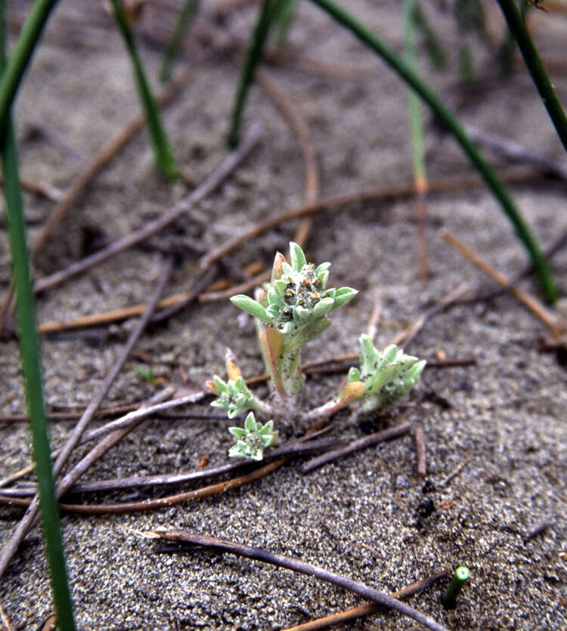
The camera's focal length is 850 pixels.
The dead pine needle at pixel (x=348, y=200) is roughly 0.2 centimetres across.
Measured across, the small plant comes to 2.5 centimetres.
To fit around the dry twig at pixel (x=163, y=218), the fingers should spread 0.2 centimetres.
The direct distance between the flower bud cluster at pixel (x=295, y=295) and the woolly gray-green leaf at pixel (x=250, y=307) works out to 0.6 centimetres.
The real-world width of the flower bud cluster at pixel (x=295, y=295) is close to 1.5 centimetres.
